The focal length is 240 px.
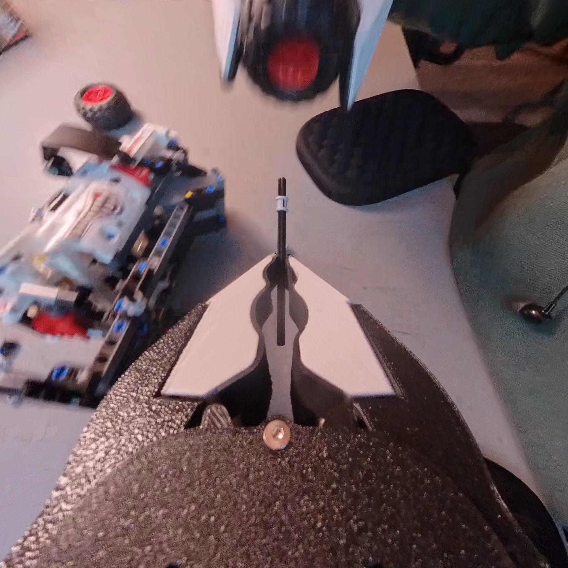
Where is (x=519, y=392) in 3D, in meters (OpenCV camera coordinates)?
(0.164, 0.076, 0.167)

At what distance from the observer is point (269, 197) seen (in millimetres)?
248

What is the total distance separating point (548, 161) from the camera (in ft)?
0.625

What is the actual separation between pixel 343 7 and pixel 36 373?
0.293 meters

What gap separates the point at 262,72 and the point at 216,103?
243 mm

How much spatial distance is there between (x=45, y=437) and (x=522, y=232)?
362 mm

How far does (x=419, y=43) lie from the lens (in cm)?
76.5

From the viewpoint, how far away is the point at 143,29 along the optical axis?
0.371 metres

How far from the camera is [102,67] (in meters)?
0.331

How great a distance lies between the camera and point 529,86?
5.079ft

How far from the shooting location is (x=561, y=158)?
6.74 inches

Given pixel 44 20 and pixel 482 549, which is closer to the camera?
pixel 482 549

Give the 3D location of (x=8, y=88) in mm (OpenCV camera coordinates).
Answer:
(-357, -254, 309)

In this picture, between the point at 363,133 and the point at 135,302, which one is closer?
the point at 135,302

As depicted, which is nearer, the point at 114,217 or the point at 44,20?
the point at 114,217

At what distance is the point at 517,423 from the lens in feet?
0.552

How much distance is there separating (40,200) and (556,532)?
0.469m
